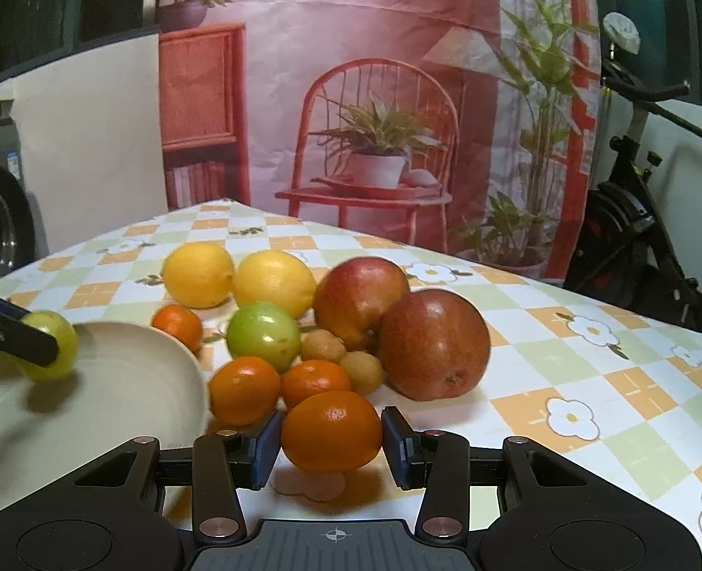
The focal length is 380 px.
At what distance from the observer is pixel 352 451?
122 millimetres

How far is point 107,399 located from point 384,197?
2.795 feet

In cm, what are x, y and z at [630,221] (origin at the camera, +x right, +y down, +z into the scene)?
(86.8, -22.3, 93.3)

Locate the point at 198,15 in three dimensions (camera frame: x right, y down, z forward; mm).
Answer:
(-334, -637, 659)

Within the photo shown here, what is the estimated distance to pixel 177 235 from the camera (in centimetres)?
48.4

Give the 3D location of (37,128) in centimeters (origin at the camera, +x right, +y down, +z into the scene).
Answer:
(-104.6, -57.9, 87.7)

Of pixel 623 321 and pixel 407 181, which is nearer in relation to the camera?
pixel 623 321

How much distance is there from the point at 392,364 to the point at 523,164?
99.6cm

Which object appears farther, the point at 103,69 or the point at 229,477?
the point at 103,69

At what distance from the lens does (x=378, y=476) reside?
16.3cm

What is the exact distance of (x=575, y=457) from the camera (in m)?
0.168

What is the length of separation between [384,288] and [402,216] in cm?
77.5

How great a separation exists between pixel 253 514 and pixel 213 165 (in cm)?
83.7

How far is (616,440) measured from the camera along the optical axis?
0.177m

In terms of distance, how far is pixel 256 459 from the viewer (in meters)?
0.091

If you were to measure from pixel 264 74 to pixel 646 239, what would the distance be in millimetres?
1152

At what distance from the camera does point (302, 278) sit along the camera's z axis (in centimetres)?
26.9

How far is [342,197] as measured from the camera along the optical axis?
93.4 cm

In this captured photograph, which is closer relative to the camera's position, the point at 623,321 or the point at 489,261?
the point at 623,321

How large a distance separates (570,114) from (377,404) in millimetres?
1137

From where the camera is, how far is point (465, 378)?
19.4cm

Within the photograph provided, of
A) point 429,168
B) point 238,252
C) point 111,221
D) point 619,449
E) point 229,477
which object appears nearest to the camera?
point 229,477

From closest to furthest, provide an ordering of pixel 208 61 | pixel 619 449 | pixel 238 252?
1. pixel 619 449
2. pixel 238 252
3. pixel 208 61
